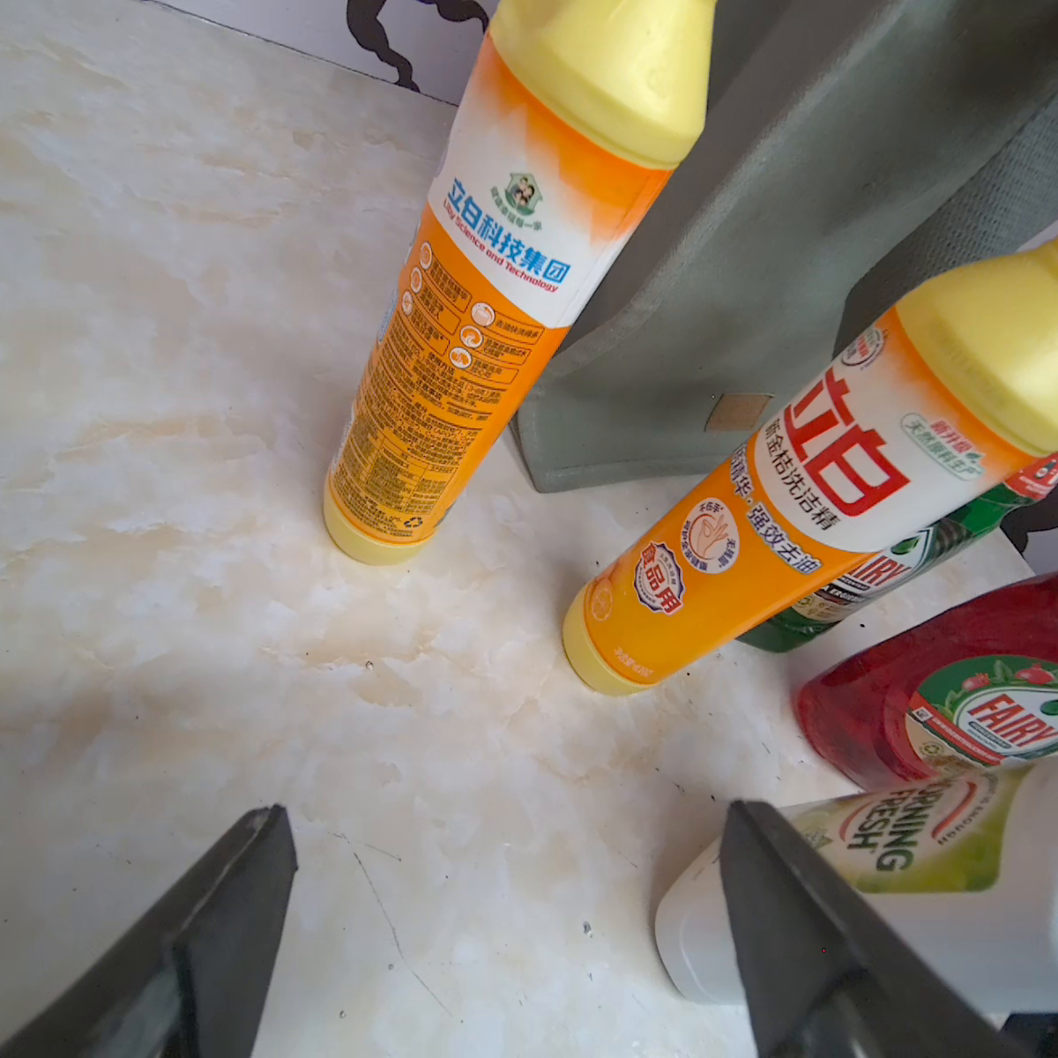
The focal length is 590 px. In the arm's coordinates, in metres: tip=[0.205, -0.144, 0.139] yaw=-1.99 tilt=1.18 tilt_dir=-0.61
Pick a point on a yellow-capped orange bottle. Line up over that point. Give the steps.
Yellow-capped orange bottle: at (969, 383)
Spot straight below the gripper: (333, 926)
Error right in the image ≈ 0.099 m
Error up in the image ≈ 0.090 m
Image right, in the arm's axes = (cos(yaw), sin(yaw)) = (cos(-1.99), sin(-1.99)) = (-0.407, -0.913)
Image up, in the arm's axes = (-sin(yaw), cos(yaw)) = (0.913, -0.407)
Move = error right × image right + error up × image up = 0.099 × (-0.407, -0.913) + 0.090 × (0.913, -0.407) = (0.042, -0.127) m
Target = tip + move = (0.205, -0.144) + (0.042, -0.127) = (0.247, -0.271) m
Distance to move = √(0.042² + (-0.127)²) = 0.134 m
Lined up to begin with (within 0.02 m)? 0.134 ≥ 0.02, so no
